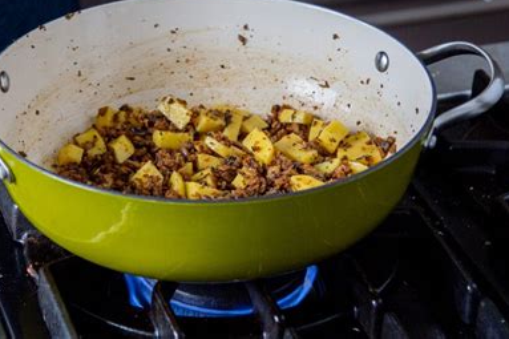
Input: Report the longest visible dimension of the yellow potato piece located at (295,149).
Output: Roughly 1.1in
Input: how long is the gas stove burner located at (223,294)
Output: Roughly 4.5in
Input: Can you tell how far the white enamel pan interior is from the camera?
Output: Roughly 47.1in
